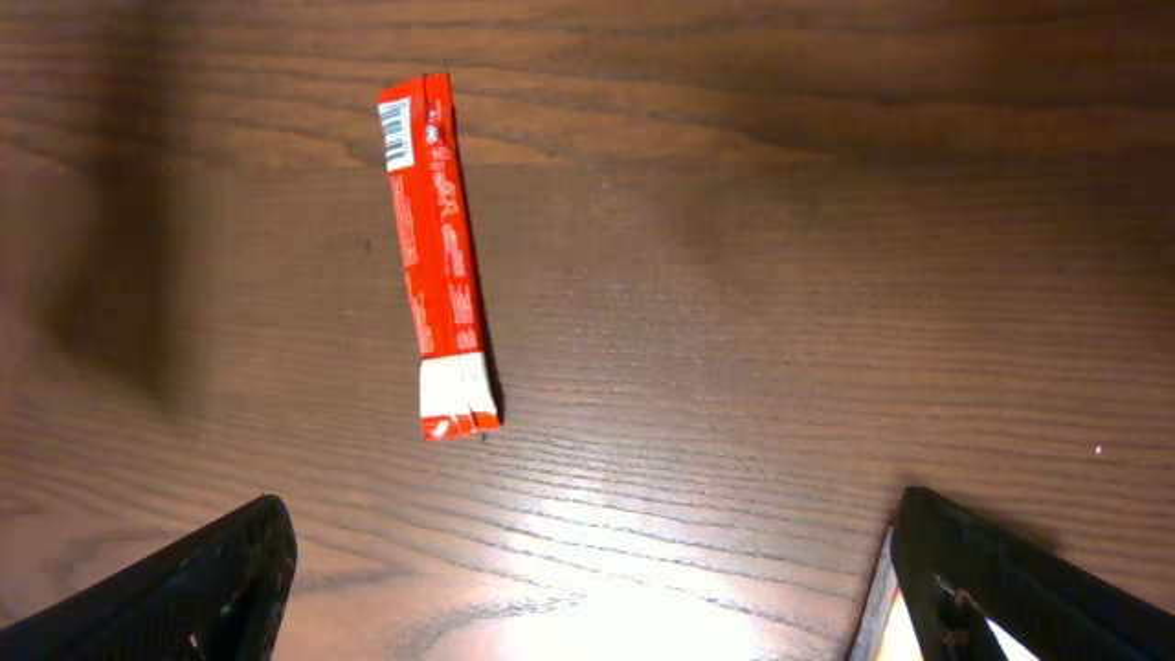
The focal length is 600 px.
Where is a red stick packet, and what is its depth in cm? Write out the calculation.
Location: (459, 412)
Edge pixels: (410, 79), (462, 433)
Span in pixels = √((462 − 410)² + (433 − 79)²) = 358 px
Physical span ≈ 15.6 cm
Distance = focal length × physical span / span in pixels = 600 × 15.6 / 358 = 26.1 cm
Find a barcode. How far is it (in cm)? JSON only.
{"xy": [393, 111], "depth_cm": 26.0}
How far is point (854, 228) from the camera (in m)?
0.218
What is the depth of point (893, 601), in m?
0.212
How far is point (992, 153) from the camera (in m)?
0.206
